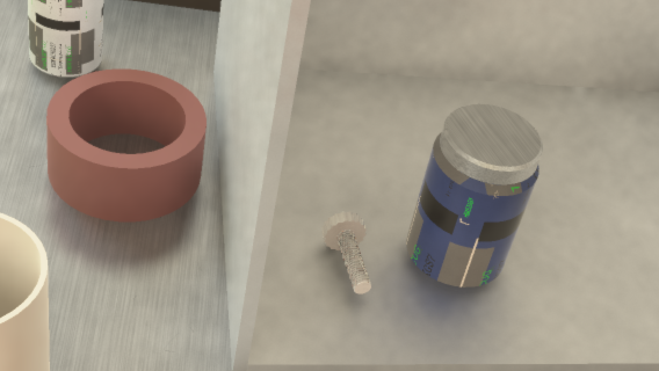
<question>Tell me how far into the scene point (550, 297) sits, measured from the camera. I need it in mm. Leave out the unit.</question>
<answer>734</answer>
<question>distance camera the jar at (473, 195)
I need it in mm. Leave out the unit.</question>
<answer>666</answer>
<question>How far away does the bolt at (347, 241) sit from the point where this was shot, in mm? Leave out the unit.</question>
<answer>716</answer>
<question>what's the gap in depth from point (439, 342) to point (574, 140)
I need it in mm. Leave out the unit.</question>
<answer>177</answer>
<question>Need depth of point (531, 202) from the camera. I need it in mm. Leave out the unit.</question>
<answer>803</answer>
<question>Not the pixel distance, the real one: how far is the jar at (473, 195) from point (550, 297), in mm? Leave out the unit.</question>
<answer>115</answer>
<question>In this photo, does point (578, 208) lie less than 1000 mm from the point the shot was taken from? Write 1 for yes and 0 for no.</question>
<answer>1</answer>
